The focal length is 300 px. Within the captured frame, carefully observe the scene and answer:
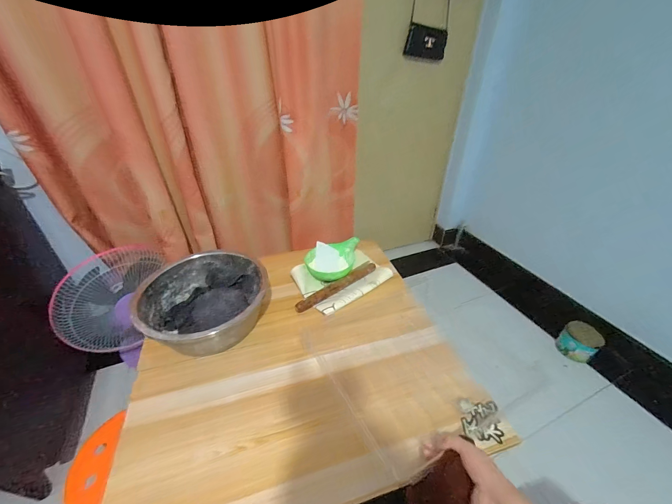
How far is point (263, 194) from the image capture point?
3.801 ft

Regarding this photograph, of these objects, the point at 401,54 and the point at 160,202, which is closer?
the point at 160,202

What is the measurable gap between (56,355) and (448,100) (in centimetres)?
203.6

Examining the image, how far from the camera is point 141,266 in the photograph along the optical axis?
1065 millimetres

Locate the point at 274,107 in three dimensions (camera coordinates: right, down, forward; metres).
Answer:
(-0.217, -0.508, 1.039)

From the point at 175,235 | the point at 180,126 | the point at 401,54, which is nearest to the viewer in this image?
the point at 180,126

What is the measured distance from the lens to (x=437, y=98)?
1522 millimetres

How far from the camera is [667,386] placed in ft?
3.498

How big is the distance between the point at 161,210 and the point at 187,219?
0.102m

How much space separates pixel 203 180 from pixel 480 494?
1093 millimetres

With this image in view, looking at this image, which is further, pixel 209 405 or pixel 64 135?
pixel 64 135

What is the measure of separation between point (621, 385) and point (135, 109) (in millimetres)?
2033

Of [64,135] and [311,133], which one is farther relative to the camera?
[311,133]

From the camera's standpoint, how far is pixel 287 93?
3.197 feet

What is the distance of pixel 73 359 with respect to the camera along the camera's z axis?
3.718ft

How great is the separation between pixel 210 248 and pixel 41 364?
2.276 ft

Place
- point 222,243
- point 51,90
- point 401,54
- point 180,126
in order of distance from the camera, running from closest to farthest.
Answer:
point 51,90, point 180,126, point 222,243, point 401,54

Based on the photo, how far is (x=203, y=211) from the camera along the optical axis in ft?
3.602

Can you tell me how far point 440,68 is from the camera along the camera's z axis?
56.50 inches

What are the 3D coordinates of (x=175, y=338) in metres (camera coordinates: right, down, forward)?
(-0.314, 0.168, 0.578)

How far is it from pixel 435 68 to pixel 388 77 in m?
0.221

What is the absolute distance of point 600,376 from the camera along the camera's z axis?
122.2cm

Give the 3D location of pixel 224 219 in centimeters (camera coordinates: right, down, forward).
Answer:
(-43.0, -12.5, 113.6)
